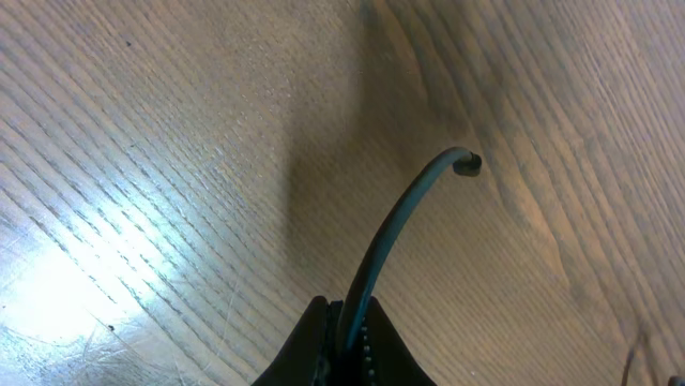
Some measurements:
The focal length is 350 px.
Seen from the camera, point <596, 295> lies further off than point <480, 179> by about 3.4 cm.
The straight-line distance between point <480, 179> and point <534, 223> is 5.0 cm.
The image puts point <397, 291> at a depth of 19.7 cm.
